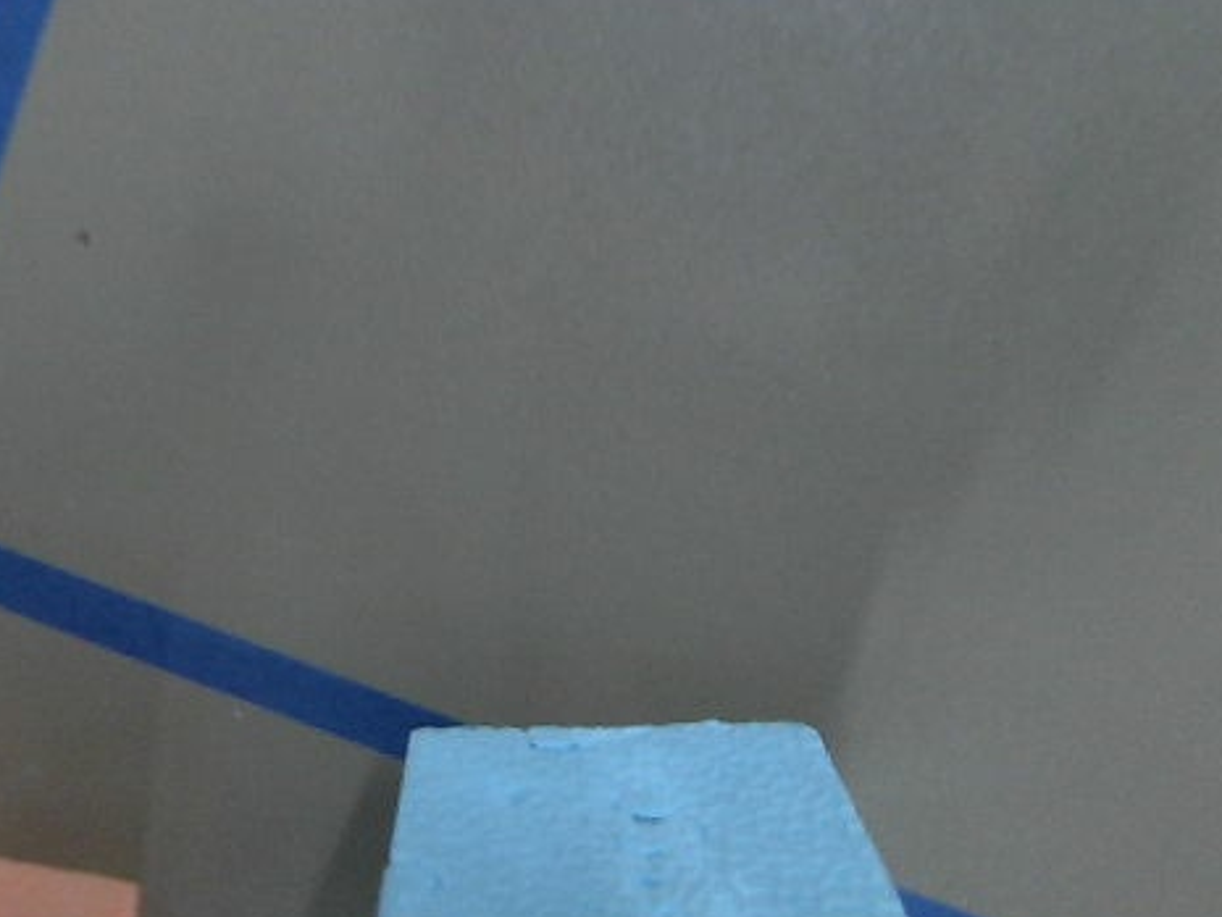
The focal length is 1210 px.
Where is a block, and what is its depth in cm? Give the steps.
Position in the image: (668, 857)
Edges: (390, 859), (879, 859)
Size in pixels = 879 − 390 = 489 px
Real size ≈ 5.3 cm
Distance = focal length × real size ÷ size in pixels = 1210 × 5.3 ÷ 489 = 13.1 cm
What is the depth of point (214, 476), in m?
0.197
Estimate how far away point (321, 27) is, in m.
0.188
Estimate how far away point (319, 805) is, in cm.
20.3
